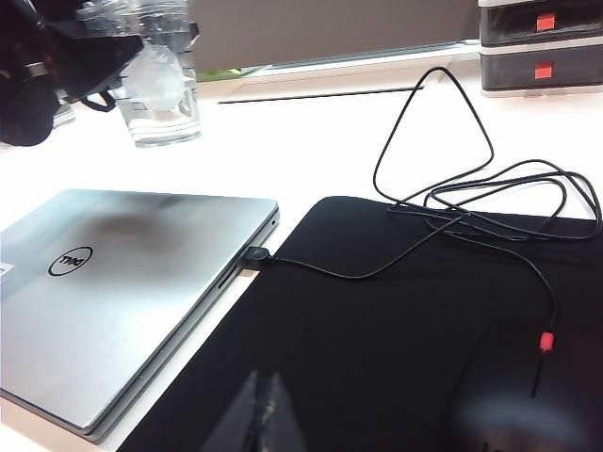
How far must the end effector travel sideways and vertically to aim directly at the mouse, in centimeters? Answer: right 9.8 cm; down 7.2 cm
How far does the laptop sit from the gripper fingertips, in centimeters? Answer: 30.3 cm
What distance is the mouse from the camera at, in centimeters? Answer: 17.7 cm
